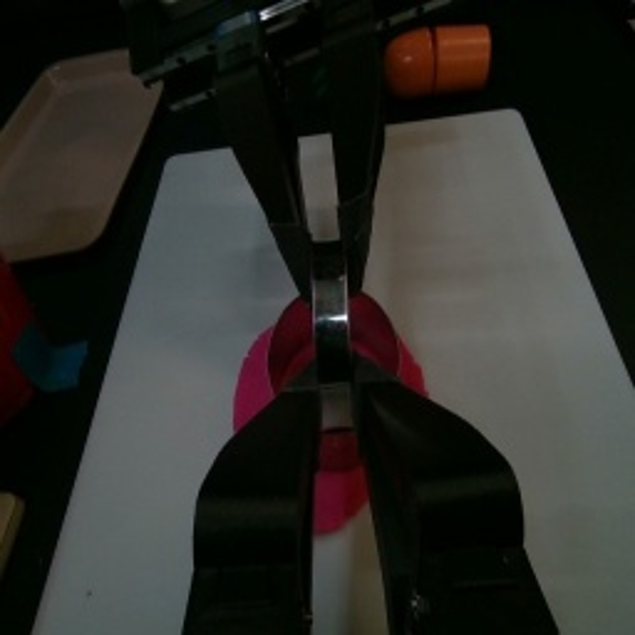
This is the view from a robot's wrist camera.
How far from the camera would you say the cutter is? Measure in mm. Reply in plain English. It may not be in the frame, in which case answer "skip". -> By my estimate, the cutter is 121 mm from the camera.
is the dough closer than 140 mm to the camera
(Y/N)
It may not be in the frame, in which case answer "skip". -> N
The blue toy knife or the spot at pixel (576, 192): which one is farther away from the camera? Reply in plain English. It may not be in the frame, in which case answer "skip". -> skip
